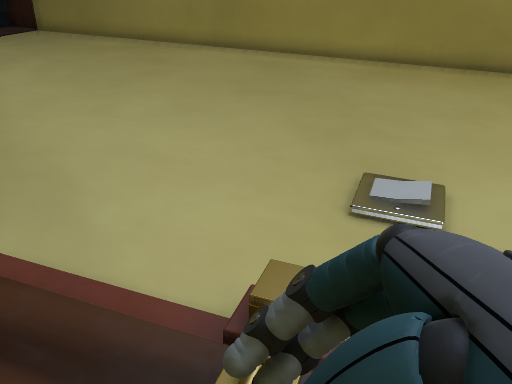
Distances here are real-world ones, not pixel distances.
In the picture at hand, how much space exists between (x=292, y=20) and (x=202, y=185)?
0.79m

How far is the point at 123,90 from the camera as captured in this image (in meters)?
0.82

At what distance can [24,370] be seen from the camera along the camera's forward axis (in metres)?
0.22

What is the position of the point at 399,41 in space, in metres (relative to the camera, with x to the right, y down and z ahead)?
(0.334, -0.350, 1.078)

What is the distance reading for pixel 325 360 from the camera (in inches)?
3.32

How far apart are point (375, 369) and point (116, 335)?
0.20m

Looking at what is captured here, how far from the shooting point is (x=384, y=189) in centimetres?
46.1

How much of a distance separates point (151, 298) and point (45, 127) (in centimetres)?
42.2

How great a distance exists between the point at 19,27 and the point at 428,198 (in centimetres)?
143.2

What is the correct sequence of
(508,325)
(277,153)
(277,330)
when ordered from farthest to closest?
(277,153) > (277,330) > (508,325)

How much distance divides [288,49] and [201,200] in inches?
32.16

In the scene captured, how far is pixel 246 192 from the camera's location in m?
0.48

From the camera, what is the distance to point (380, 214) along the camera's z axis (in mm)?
432

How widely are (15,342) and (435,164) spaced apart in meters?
0.48

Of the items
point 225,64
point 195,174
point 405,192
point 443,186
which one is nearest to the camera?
point 405,192

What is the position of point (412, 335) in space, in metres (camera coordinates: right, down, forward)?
(0.025, 0.023, 0.074)

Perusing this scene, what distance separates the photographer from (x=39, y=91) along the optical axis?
807 millimetres

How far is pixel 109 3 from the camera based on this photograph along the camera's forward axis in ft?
4.27

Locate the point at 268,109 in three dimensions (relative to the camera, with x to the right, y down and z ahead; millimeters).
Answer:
(20, -132, 743)

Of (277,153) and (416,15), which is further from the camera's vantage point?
(416,15)

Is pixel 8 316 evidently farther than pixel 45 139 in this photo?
No

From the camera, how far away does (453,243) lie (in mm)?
94

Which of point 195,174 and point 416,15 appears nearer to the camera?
point 195,174
